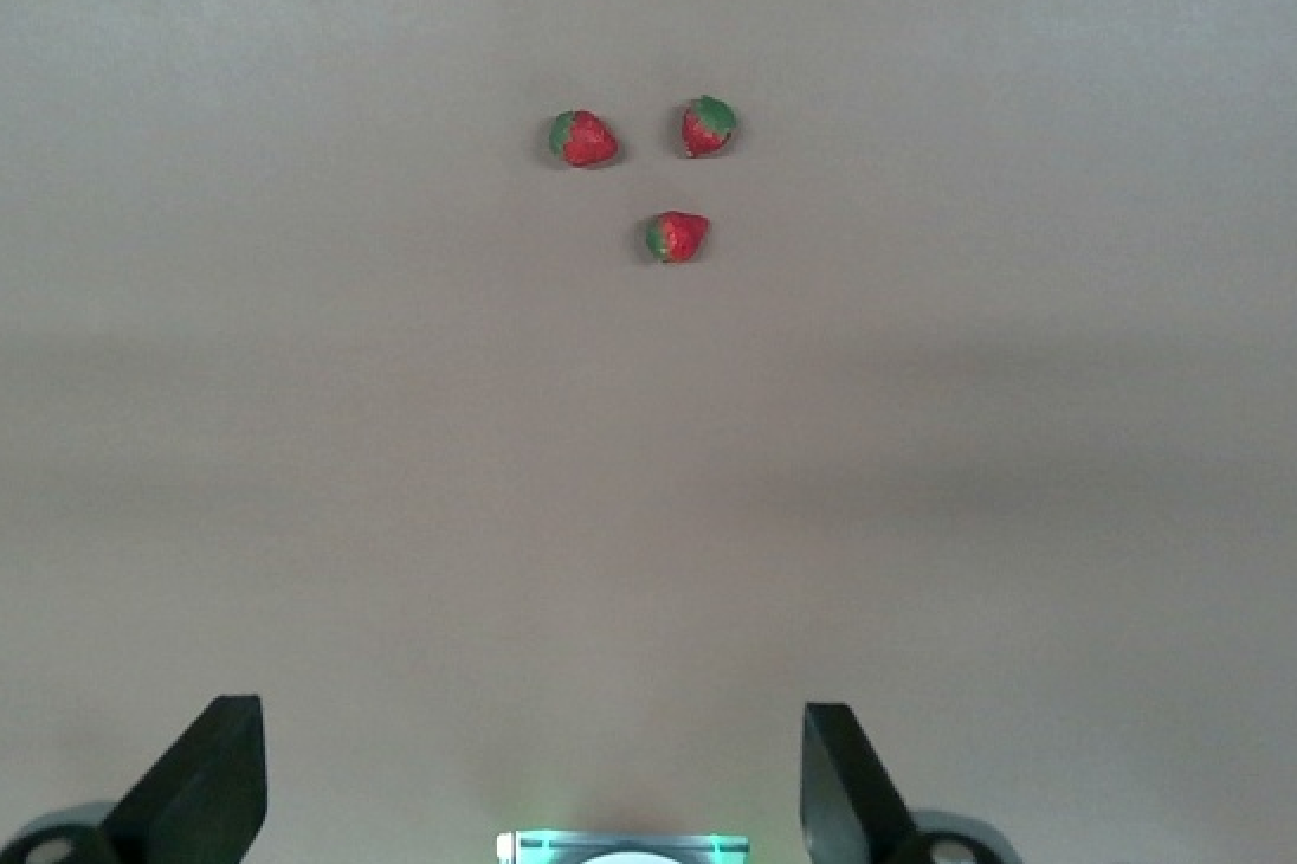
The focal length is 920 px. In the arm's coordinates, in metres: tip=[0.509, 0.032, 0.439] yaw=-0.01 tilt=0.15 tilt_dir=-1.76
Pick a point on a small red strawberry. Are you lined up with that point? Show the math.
Small red strawberry: at (578, 136)
Going straight down, the gripper lands at: (597, 301)
Offset right in the picture ≈ -0.009 m
Offset up in the picture ≈ 0.104 m
Picture right, in the arm's axes = (cos(yaw), sin(yaw)) = (cos(-0.01), sin(-0.01)) = (1.000, -0.010)
Picture up, in the arm's axes = (-sin(yaw), cos(yaw)) = (0.010, 1.000)
Move = offset right * picture right + offset up * picture up = -0.009 * (1.000, -0.010) + 0.104 * (0.010, 1.000) = (-0.008, 0.104) m
New position = tip + move = (0.509, 0.032) + (-0.008, 0.104) = (0.501, 0.136) m
Length of the move = sqrt((-0.008)^2 + 0.104^2) = 0.104 m
Lined up (within 0.02 m)? 0.104 >= 0.02, so no
